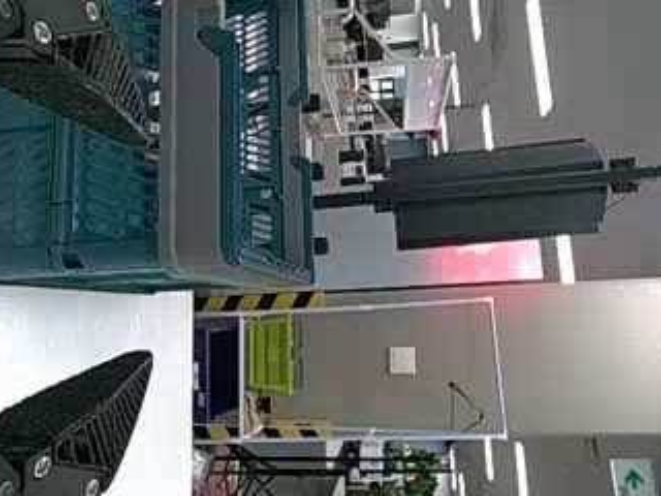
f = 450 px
**What distance is the spot at pixel (x=306, y=426) from the camera at in feet?**
Roughly 7.0 ft.

**Quick check: how far is the spot at pixel (x=465, y=255) from the spot at pixel (x=226, y=422) in feet?**
Roughly 4.6 ft.

**Measure the spot at pixel (x=331, y=399) to the spot at pixel (x=540, y=296), straight line. [feet]**
~3.7 ft

**Using depth, how far is the spot at pixel (x=306, y=426) from the spot at pixel (x=372, y=296) in feet?**
Looks like 2.3 ft.

**Looking at this photo, what's the depth of the spot at pixel (x=372, y=296) in feet?**
7.5 ft from the camera.

**I'm trying to figure out if the spot at pixel (x=331, y=399) or the spot at pixel (x=595, y=244) is closer to the camera. Which?**
The spot at pixel (x=331, y=399) is the nearer one.

**How much distance separates the camera from the spot at pixel (x=226, y=422) in feet?**
Looks like 6.5 ft.

**How much distance separates the camera from the spot at pixel (x=540, y=296) in feet?**
It's about 7.0 ft away.

